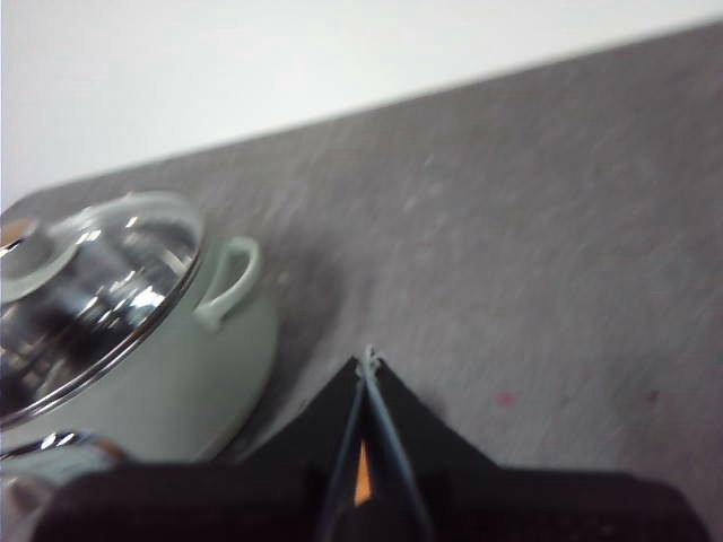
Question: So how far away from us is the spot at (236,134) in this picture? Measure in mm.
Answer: roughly 857 millimeters

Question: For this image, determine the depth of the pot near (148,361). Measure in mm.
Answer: roughly 323 millimeters

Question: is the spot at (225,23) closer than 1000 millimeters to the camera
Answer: yep

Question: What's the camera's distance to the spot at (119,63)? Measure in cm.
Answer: roughly 80.3 centimeters

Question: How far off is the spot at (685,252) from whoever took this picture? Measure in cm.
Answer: roughly 39.2 centimeters

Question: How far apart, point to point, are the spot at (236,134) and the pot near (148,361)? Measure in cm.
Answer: roughly 61.1 centimeters

